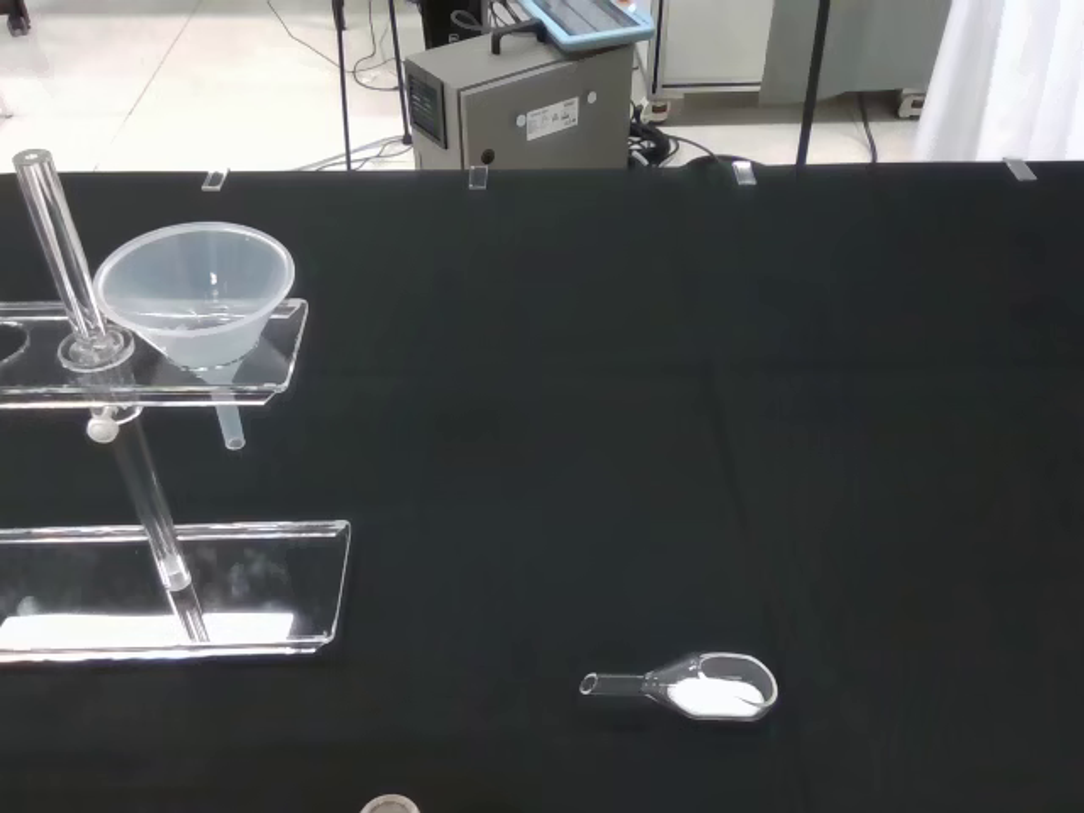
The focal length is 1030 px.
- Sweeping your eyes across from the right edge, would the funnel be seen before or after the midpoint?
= after
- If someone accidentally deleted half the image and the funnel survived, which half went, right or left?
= right
